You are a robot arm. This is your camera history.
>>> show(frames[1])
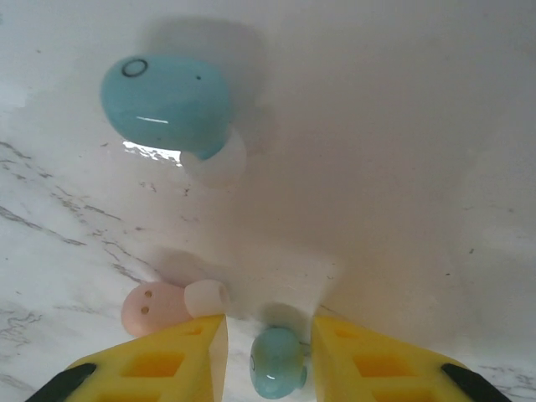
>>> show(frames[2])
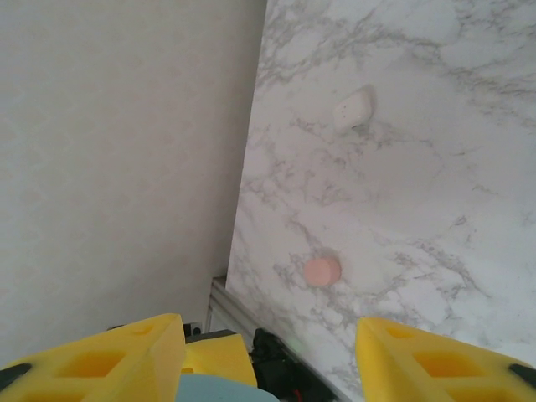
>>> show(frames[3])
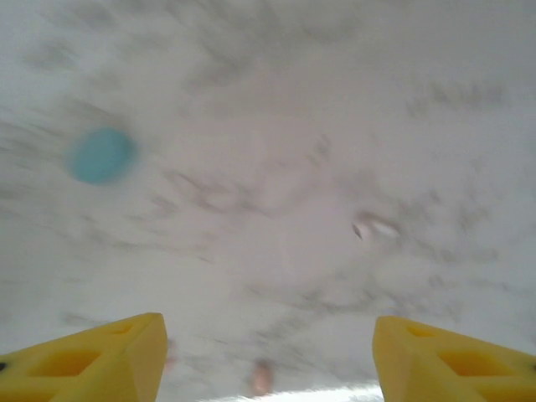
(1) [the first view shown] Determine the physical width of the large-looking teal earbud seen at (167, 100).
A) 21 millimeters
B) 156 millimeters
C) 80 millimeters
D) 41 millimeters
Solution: A)
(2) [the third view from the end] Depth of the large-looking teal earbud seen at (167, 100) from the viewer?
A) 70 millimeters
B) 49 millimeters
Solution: B)
